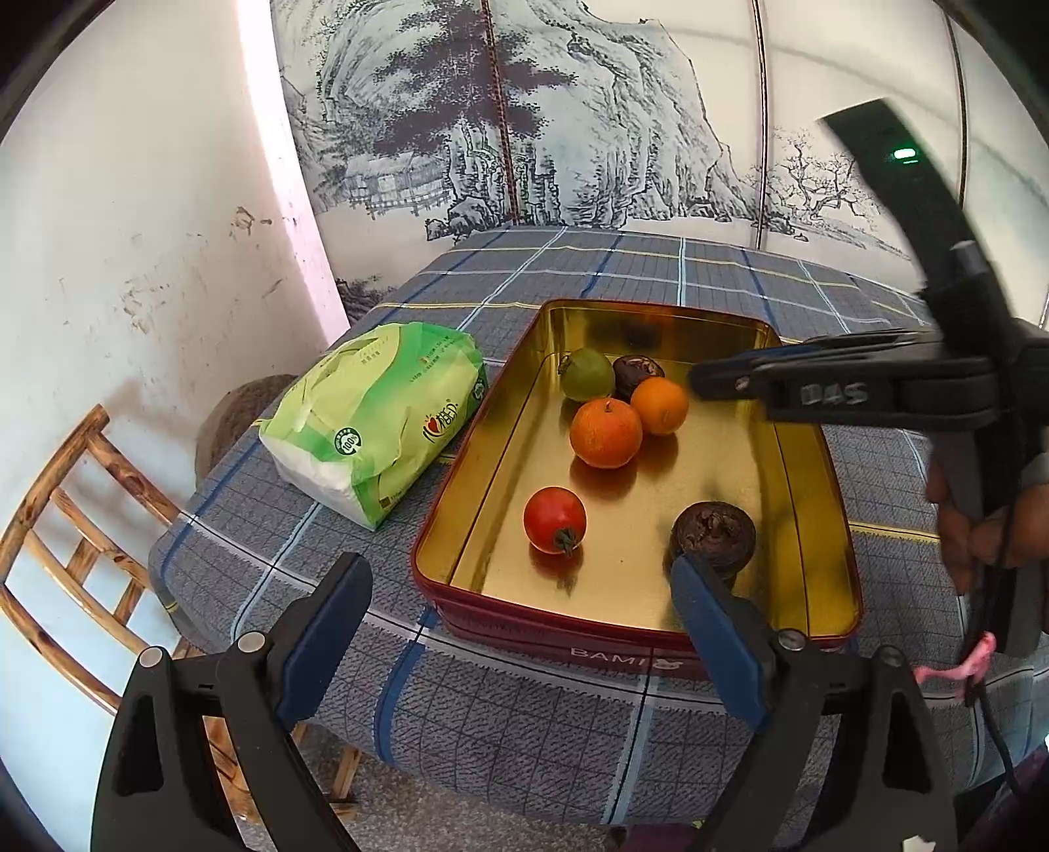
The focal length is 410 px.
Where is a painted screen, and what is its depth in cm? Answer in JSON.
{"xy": [591, 112], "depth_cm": 53.8}
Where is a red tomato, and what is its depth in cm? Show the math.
Location: (554, 520)
Edge pixels: (554, 486), (554, 555)
Apparent size = 555 - 486 = 69 px
Physical size ≈ 3.1 cm
Distance from the camera = focal length * physical size / apparent size = 410 * 3.1 / 69 = 18.4 cm
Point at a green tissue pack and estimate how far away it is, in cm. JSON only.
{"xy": [374, 426], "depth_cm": 21.2}
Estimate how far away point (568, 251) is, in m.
0.540
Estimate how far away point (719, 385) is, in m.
0.162
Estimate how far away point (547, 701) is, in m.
0.142
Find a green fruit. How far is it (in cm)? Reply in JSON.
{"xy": [585, 374], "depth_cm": 25.5}
